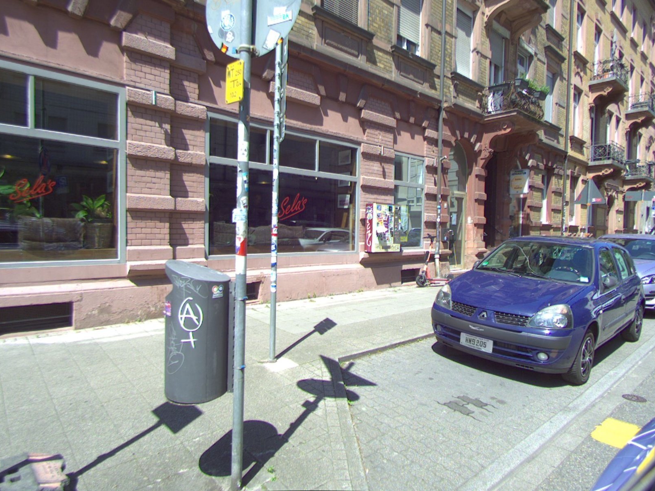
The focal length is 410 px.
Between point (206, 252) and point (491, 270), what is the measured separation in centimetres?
432

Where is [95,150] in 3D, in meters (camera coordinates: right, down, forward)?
(-3.34, -1.32, 5.73)

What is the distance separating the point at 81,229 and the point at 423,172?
7767 mm

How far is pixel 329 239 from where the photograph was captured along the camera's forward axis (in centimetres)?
830

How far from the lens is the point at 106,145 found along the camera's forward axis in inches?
207

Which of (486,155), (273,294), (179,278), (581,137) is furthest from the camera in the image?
(581,137)

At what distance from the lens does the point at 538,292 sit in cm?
422

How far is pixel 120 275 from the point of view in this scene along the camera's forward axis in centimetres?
541

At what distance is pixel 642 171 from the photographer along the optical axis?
22.7m

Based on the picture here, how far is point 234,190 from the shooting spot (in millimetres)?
12798

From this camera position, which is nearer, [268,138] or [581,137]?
[268,138]

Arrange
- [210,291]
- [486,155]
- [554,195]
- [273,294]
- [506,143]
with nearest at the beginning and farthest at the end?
[210,291]
[273,294]
[486,155]
[506,143]
[554,195]

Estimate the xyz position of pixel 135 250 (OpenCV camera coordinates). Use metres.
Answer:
(-2.65, 0.06, 5.53)

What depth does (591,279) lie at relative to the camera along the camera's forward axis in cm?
447

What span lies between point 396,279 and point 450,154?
519 centimetres

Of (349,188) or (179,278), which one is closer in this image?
(179,278)

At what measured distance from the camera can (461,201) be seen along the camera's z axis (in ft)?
39.4

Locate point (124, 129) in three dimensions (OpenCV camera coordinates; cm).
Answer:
(-276, -152, 542)

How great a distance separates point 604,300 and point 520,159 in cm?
1099

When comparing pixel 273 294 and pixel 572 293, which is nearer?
pixel 572 293

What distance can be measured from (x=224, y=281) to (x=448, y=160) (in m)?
6.98

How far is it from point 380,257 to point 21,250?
6582mm

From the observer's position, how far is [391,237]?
900 cm
